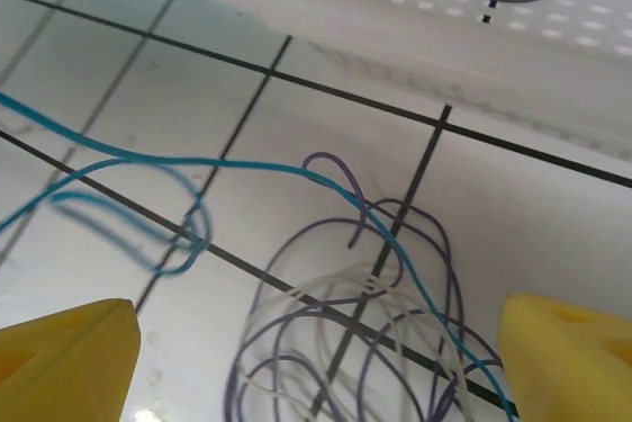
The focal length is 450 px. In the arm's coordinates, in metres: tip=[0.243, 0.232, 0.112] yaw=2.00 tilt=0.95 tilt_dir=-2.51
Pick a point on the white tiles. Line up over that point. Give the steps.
White tiles: pixel (532, 220)
Spot straight below the gripper: (383, 345)
Error right in the image ≈ 0.066 m
Error up in the image ≈ 0.047 m
Image right, in the arm's axes = (cos(yaw), sin(yaw)) = (cos(2.00), sin(2.00)) = (-0.416, 0.909)
Image up, in the arm's axes = (-sin(yaw), cos(yaw)) = (-0.909, -0.416)
Move = error right × image right + error up × image up = 0.066 × (-0.416, 0.909) + 0.047 × (-0.909, -0.416) = (-0.070, 0.040) m
New position = tip + move = (0.243, 0.232) + (-0.070, 0.040) = (0.173, 0.272) m
Length of the move = √((-0.070)² + 0.040²) = 0.081 m
Lined up before the move (within 0.02 m)? 0.081 ≥ 0.02, so no
